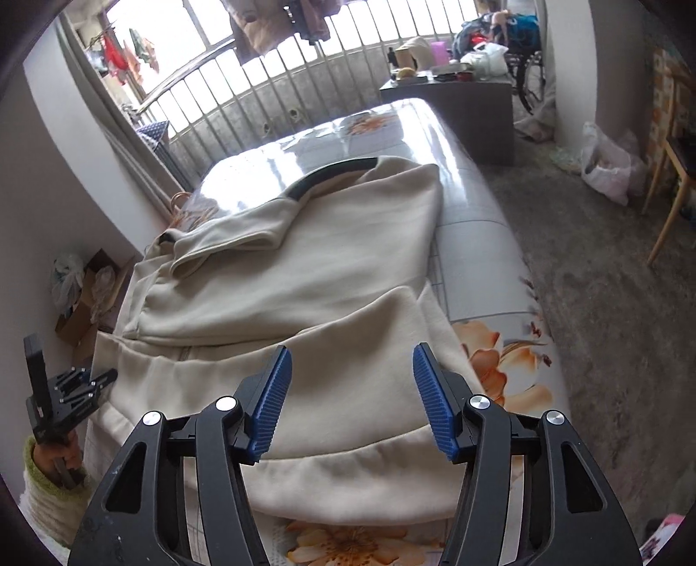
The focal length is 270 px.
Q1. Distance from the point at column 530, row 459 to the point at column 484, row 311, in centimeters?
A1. around 12.8 centimeters

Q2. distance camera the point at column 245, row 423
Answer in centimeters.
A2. around 7.2 centimeters

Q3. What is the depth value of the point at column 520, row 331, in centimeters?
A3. around 16.2 centimeters

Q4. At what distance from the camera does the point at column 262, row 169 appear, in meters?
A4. around 0.482 meters

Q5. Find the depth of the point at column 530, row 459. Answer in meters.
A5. around 0.060 meters

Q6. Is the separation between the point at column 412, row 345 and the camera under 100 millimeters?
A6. no

